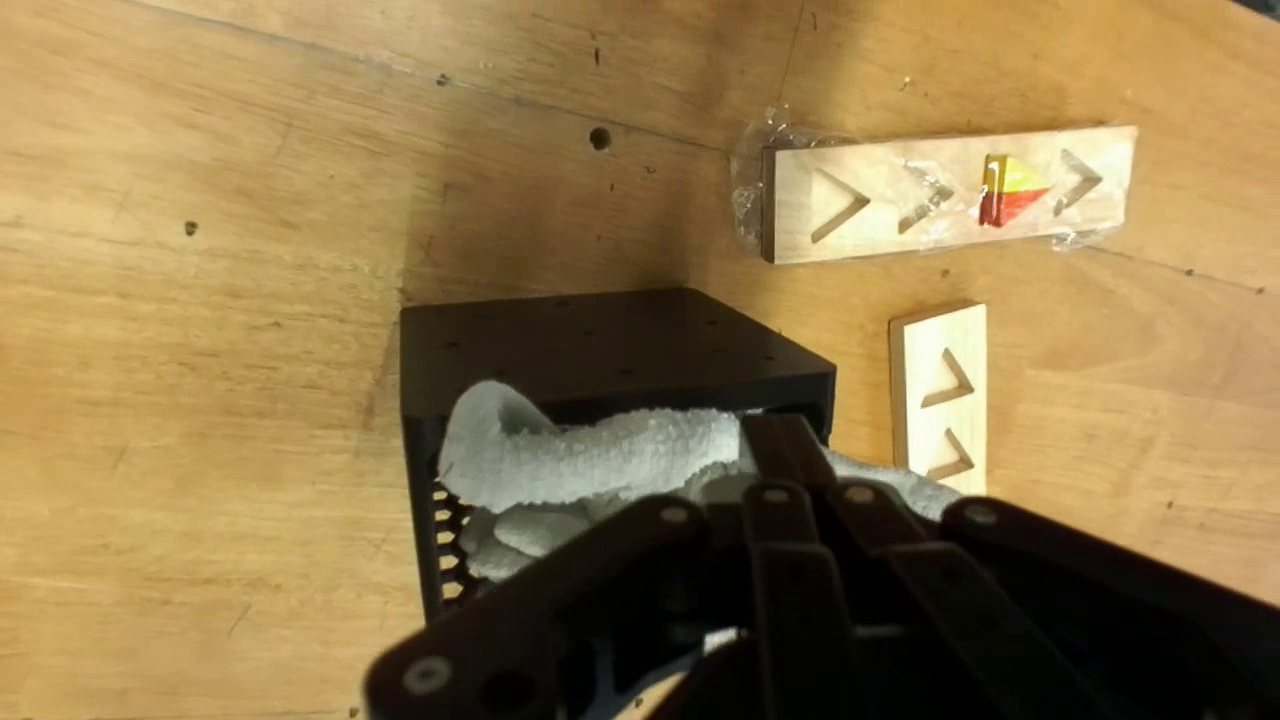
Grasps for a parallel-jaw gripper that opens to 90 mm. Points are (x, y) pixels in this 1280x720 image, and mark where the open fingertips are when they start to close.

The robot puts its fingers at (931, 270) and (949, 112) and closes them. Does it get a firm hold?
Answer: Yes

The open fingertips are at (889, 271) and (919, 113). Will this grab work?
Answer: Yes

